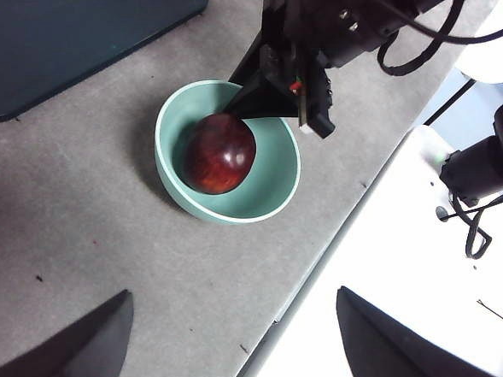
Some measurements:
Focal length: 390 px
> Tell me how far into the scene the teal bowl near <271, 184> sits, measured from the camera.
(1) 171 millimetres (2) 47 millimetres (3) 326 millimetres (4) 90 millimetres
(3) 326 millimetres
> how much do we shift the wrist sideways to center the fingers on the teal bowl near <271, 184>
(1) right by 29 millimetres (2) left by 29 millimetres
(1) right by 29 millimetres
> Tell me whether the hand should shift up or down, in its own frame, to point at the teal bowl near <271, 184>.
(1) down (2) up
(1) down
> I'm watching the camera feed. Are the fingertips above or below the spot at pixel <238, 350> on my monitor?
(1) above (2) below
(1) above
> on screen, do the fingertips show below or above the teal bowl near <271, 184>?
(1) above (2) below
(2) below
